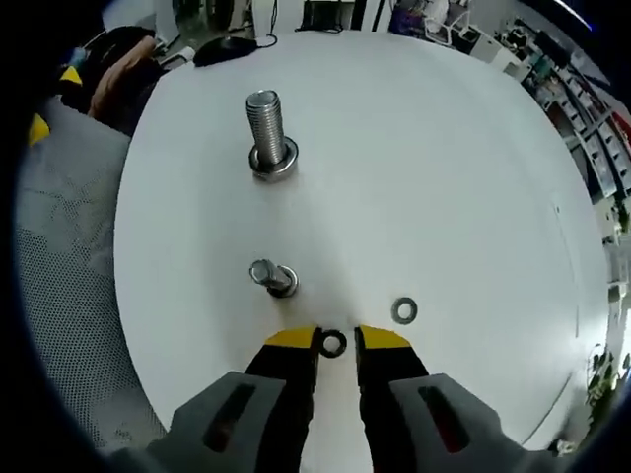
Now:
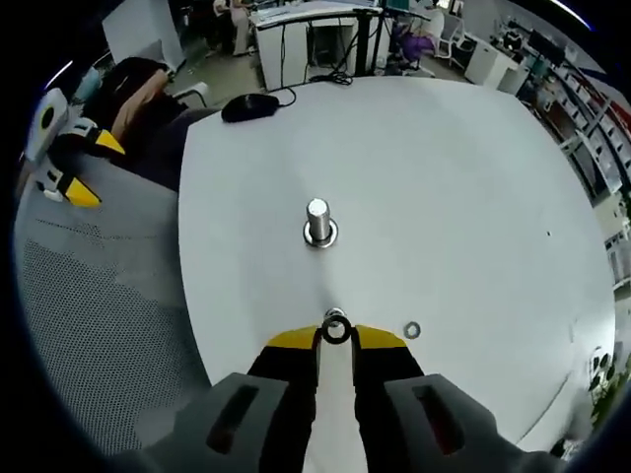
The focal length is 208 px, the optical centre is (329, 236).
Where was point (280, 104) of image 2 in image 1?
[258, 46]
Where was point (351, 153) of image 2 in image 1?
[332, 85]
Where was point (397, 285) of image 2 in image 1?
[386, 240]
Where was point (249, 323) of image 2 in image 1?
[175, 285]
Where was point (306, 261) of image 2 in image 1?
[254, 198]
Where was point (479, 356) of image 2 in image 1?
[490, 349]
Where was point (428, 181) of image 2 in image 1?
[426, 123]
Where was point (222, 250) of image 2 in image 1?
[159, 190]
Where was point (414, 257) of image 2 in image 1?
[410, 204]
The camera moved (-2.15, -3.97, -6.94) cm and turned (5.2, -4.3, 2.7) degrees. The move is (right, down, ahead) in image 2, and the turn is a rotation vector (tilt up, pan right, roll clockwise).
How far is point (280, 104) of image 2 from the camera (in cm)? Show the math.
Same point in image 1: (258, 46)
Lens distortion: too large to triangulate
Depth by eye ~ 32.6 cm
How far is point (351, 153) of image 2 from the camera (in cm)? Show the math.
Same point in image 1: (332, 85)
Lens distortion: too large to triangulate
Depth by eye ~ 28.4 cm
